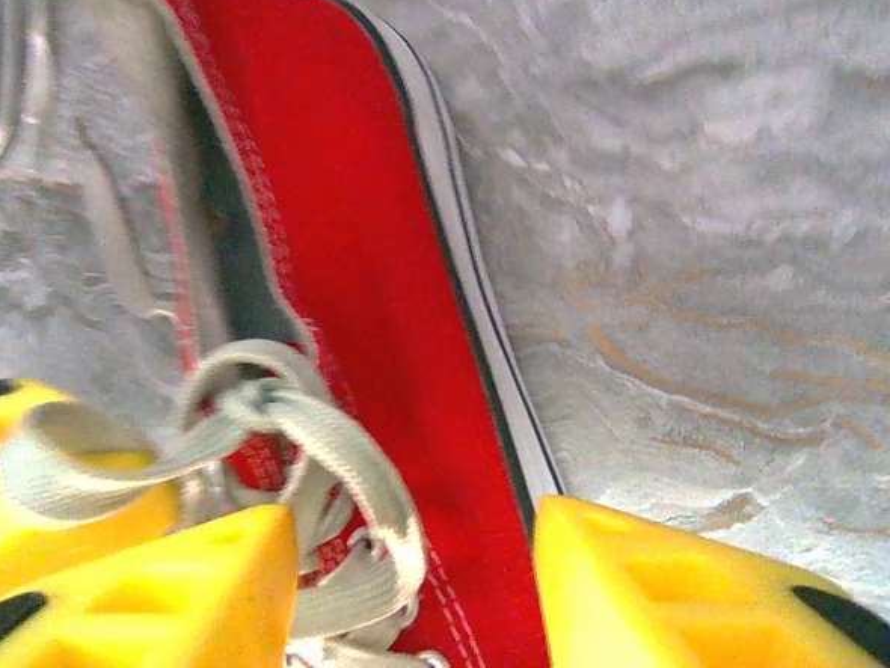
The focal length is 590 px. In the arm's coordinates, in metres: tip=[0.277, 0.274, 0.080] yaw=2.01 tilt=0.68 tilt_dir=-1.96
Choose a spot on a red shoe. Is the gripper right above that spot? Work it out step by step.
Red shoe: at (325, 110)
Spot straight below the gripper: (429, 521)
Error right in the image: about -0.032 m
Error up in the image: about 0.080 m
Image right, in the arm's axes = (cos(yaw), sin(yaw)) = (cos(2.01), sin(2.01)) = (-0.425, 0.905)
Image up, in the arm's axes = (-sin(yaw), cos(yaw)) = (-0.905, -0.425)
Move = error right * image right + error up * image up = -0.032 * (-0.425, 0.905) + 0.080 * (-0.905, -0.425) = (-0.059, -0.063) m
Target = tip + move = (0.277, 0.274) + (-0.059, -0.063) = (0.218, 0.211) m
Distance to move = sqrt((-0.059)^2 + (-0.063)^2) = 0.086 m
Lined up (within 0.02 m)? 0.086 >= 0.02, so no
